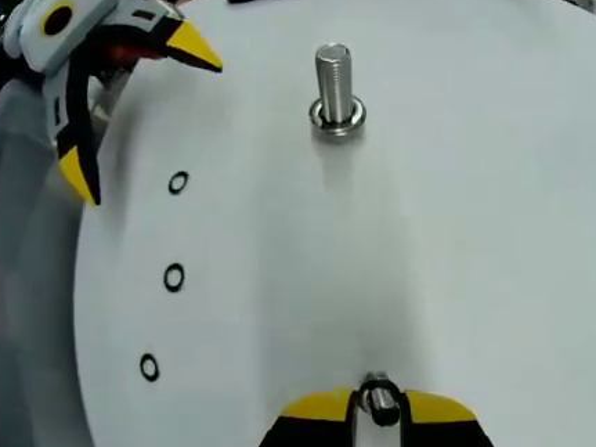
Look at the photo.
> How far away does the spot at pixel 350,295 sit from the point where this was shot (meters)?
Roughly 0.154 m from the viewpoint.
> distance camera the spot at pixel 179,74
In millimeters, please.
Depth: 267 mm.
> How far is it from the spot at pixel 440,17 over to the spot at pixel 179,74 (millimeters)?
My estimate is 282 mm.
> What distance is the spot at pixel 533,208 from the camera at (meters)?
Maybe 0.148 m.
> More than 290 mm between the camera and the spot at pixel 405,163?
No
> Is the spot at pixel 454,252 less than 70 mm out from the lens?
No
